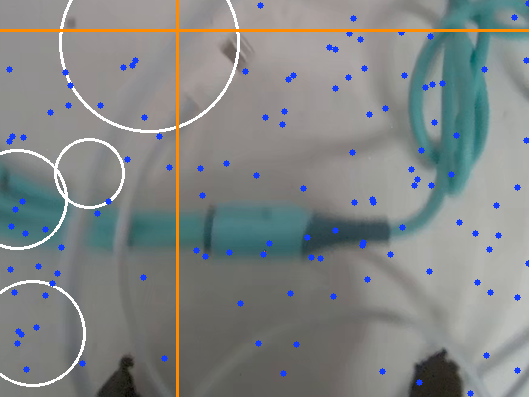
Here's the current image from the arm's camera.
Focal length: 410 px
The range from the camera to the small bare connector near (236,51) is 112 mm.
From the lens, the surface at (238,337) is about 109 mm away.
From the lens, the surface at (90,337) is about 102 mm away.
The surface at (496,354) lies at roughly 125 mm from the camera.
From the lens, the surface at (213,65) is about 111 mm away.
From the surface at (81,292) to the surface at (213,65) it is 64 mm.
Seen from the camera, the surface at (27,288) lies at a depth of 99 mm.
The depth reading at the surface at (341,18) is 120 mm.
